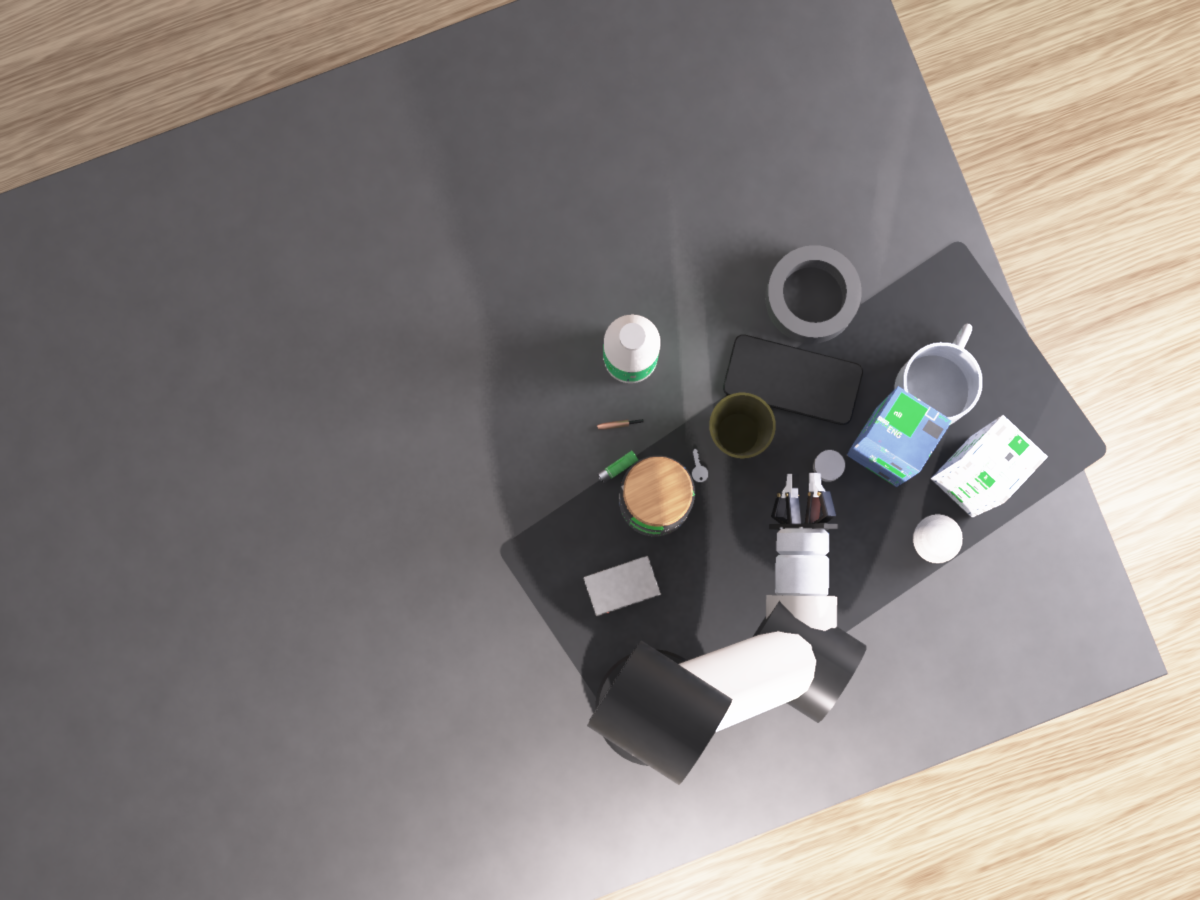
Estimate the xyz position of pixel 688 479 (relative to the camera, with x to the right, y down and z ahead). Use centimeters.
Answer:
(10.1, 3.4, 252.5)

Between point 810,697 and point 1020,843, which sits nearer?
point 810,697

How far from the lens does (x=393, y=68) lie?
8.911ft

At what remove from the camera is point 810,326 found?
2.633m

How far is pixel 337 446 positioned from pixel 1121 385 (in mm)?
1370

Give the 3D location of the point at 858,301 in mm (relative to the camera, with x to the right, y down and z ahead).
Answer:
(307, -176, 2637)

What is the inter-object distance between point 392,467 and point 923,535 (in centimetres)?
63.6

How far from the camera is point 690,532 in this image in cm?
265.5

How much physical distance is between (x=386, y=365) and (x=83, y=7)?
1163mm

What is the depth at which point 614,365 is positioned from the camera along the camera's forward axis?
257.6 cm

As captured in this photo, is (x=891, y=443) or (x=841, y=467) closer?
(x=891, y=443)

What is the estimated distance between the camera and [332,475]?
266.2cm

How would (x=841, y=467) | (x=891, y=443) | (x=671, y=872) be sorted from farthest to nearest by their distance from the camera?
1. (x=671, y=872)
2. (x=841, y=467)
3. (x=891, y=443)

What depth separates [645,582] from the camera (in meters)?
2.624

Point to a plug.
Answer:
(618, 424)

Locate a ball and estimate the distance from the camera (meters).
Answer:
(937, 538), 2.598 meters

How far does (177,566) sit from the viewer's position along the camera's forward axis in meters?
2.650

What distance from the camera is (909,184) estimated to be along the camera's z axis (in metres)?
2.702

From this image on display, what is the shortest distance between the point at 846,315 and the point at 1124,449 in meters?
0.964
